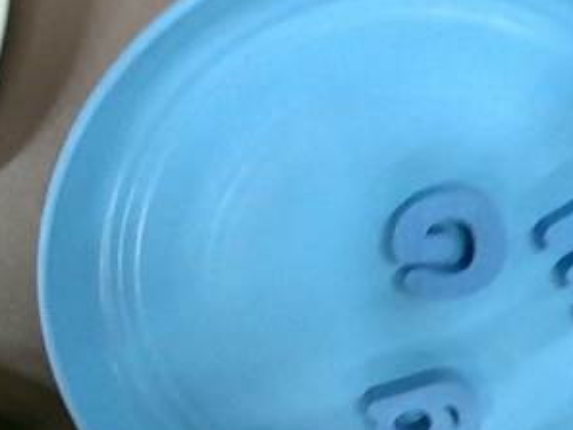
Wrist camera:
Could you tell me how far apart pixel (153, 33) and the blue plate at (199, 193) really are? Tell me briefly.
Approximately 4.6 cm.
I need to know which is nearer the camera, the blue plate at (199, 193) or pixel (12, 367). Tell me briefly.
Closer: the blue plate at (199, 193)
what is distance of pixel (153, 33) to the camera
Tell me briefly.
About 17.9 cm from the camera.
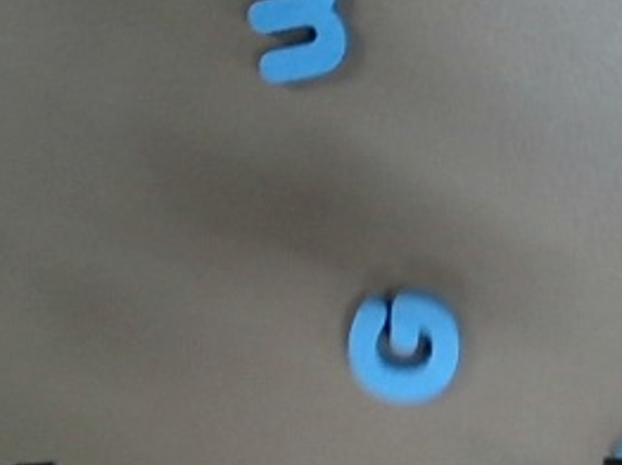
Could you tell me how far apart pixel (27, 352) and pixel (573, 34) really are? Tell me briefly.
Approximately 18.6 cm.
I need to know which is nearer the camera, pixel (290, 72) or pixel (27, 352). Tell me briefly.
Closer: pixel (290, 72)
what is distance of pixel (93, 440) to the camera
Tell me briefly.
About 29.6 cm from the camera.
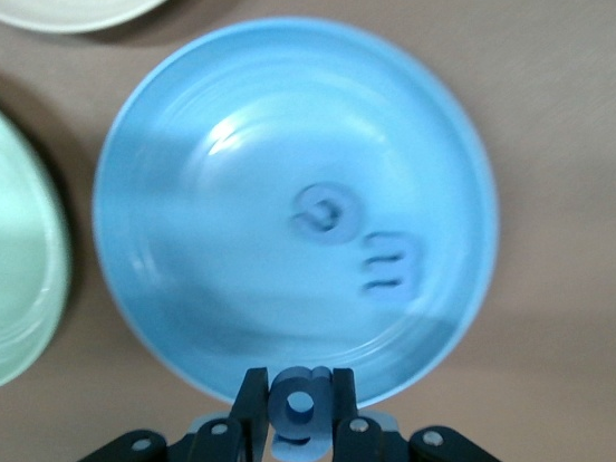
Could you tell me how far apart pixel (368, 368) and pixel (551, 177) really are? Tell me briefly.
Approximately 13.6 cm.
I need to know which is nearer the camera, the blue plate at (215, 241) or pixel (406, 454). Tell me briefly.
Closer: pixel (406, 454)
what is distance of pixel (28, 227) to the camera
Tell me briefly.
About 24.5 cm from the camera.
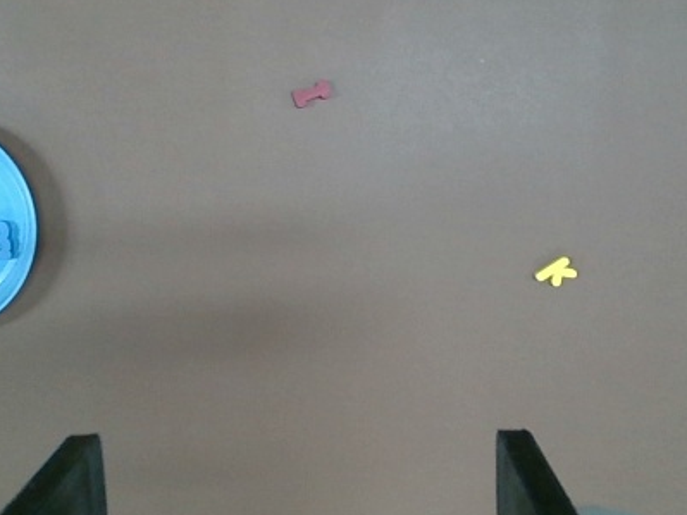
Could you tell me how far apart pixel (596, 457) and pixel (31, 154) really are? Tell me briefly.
Approximately 59.8 cm.
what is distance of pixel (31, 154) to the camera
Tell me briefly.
About 60.1 cm from the camera.
